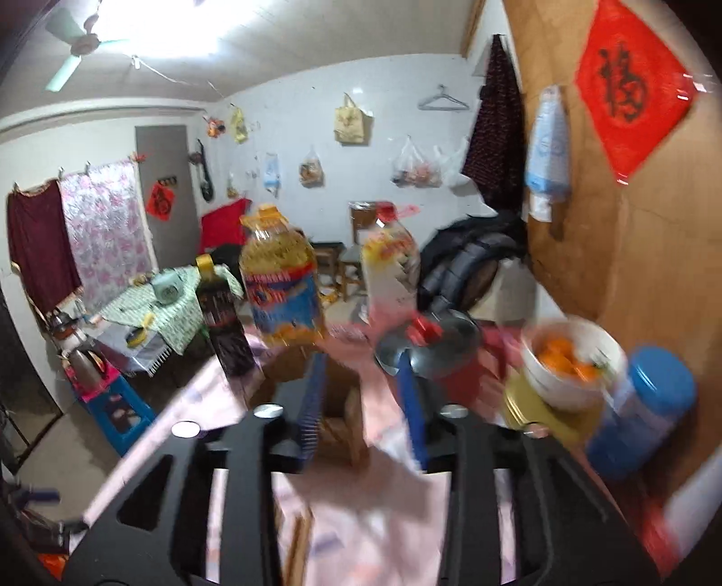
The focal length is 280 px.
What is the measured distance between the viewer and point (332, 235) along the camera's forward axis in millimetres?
2666

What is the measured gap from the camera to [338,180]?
241.4 centimetres

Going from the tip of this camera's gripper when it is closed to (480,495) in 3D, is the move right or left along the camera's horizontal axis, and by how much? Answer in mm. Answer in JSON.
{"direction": "right", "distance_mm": 26}

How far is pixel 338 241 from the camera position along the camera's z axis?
2.679 meters

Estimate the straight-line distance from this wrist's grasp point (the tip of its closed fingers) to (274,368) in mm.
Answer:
269

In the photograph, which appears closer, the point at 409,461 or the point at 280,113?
the point at 409,461

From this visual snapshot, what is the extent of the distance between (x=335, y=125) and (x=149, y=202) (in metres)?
1.964

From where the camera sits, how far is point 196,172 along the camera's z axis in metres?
2.580

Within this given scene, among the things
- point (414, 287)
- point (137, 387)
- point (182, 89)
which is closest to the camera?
point (414, 287)

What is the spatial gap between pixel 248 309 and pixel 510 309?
7.272ft

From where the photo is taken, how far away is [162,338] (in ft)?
4.319

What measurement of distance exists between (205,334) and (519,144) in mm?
2148

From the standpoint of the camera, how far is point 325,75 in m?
1.987

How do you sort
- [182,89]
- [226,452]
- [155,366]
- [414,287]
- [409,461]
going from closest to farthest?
1. [226,452]
2. [409,461]
3. [414,287]
4. [155,366]
5. [182,89]

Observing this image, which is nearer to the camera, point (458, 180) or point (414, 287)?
point (414, 287)

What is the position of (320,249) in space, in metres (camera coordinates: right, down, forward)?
(-0.386, -0.365, 2.546)

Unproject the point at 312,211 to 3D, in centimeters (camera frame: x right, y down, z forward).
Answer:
(-48.3, -74.5, 260.0)

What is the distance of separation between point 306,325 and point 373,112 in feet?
7.252

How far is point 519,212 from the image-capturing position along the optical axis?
1.009 m

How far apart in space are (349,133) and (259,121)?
3.311ft

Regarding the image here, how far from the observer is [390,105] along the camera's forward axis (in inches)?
79.30

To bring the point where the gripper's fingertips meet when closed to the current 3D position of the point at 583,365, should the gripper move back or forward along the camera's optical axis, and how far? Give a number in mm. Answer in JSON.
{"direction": "forward", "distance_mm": 82}

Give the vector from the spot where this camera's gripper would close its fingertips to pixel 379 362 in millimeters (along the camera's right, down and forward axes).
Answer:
(26, 75, 279)

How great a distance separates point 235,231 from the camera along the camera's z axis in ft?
8.322

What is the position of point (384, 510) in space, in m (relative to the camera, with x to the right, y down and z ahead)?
(0.031, 0.296, 0.283)

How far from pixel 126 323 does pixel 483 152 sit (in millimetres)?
2234

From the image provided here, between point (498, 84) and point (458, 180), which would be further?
point (458, 180)
